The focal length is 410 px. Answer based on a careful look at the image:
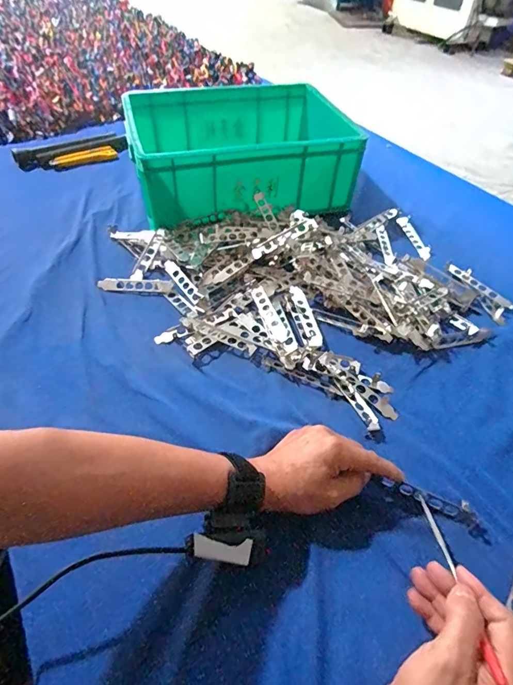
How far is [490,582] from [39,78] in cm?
158.5

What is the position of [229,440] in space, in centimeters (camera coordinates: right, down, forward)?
(-3.0, 11.0, 46.1)

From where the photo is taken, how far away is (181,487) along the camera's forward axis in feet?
1.087

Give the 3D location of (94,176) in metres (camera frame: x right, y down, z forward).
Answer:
(-0.356, -0.364, 0.905)

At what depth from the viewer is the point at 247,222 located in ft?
2.288

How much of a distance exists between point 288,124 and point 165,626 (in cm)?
97.0

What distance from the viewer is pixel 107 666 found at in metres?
0.336

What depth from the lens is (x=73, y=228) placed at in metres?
0.757

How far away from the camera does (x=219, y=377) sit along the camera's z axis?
1.762 feet

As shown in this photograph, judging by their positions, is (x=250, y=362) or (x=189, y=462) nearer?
(x=189, y=462)

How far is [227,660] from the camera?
13.51 inches

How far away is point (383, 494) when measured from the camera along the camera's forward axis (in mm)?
429

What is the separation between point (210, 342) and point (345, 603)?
0.336 m

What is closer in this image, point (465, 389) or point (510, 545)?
point (510, 545)

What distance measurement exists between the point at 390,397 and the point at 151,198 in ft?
1.688

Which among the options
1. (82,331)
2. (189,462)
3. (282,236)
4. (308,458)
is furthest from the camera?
(282,236)

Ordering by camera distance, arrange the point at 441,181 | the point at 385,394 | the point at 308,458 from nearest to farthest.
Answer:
the point at 308,458, the point at 385,394, the point at 441,181

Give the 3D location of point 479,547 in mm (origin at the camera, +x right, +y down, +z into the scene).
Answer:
(218, 200, 402)

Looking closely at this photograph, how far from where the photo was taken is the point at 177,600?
0.366 m

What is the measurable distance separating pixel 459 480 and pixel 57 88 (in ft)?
4.561

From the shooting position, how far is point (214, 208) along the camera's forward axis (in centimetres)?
75.4

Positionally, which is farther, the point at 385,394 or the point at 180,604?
the point at 385,394

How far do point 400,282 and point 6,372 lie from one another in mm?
567
